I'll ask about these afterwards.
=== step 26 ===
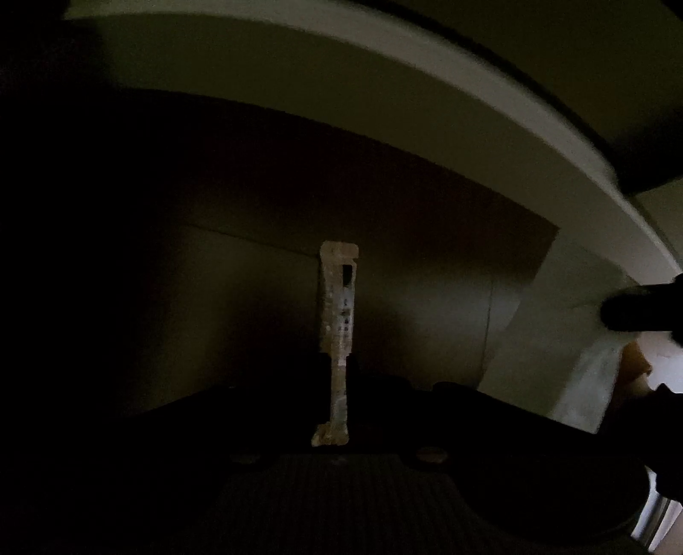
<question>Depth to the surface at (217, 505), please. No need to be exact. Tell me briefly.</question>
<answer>Around 5 cm.</answer>
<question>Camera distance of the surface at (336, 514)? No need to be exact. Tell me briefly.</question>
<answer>Looks like 5 cm.</answer>
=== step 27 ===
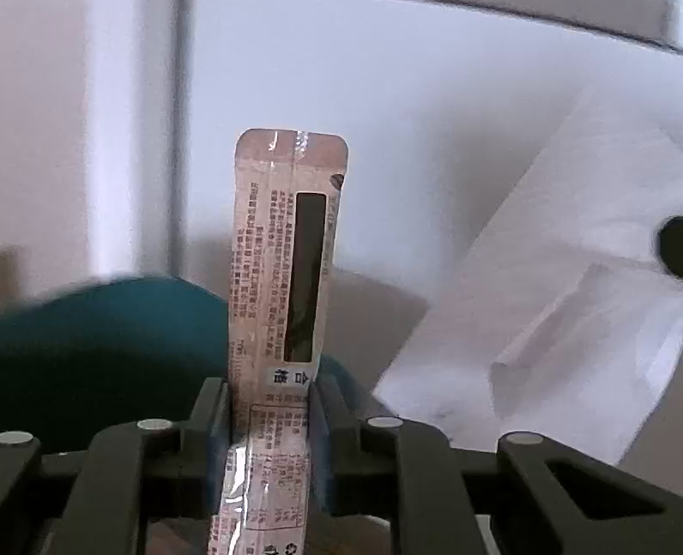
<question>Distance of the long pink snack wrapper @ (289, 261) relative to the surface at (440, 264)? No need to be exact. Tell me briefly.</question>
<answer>Just about 50 cm.</answer>
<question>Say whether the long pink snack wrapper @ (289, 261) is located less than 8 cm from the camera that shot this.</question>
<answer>No.</answer>
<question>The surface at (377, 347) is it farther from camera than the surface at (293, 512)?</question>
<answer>Yes.</answer>
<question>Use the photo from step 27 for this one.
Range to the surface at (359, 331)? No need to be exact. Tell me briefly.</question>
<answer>Estimated at 67 cm.</answer>
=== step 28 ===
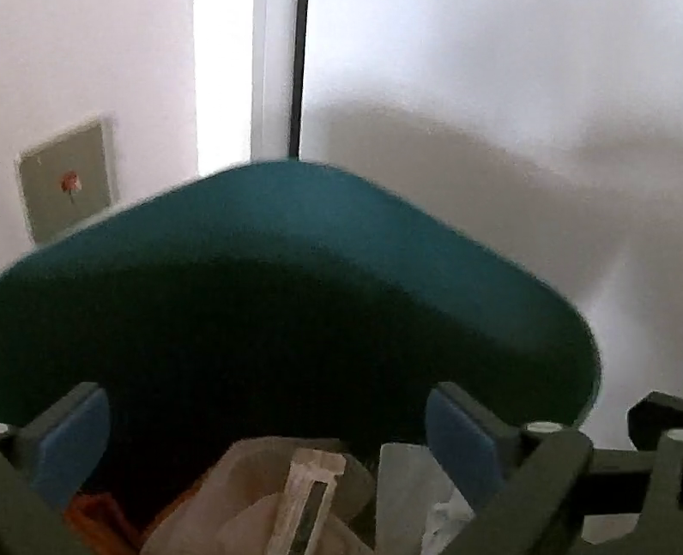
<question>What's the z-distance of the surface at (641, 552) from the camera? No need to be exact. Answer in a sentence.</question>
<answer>Its depth is about 7 cm.</answer>
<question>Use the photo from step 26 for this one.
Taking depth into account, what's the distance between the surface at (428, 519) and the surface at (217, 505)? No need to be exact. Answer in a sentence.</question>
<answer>My estimate is 4 cm.</answer>
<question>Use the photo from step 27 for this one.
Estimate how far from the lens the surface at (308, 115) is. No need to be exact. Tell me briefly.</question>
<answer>Somewhere near 61 cm.</answer>
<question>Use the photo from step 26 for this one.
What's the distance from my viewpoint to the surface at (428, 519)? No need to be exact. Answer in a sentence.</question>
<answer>I'd estimate 4 cm.</answer>
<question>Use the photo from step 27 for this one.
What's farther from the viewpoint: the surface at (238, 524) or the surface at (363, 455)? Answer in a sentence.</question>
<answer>The surface at (238, 524), it's more distant.</answer>
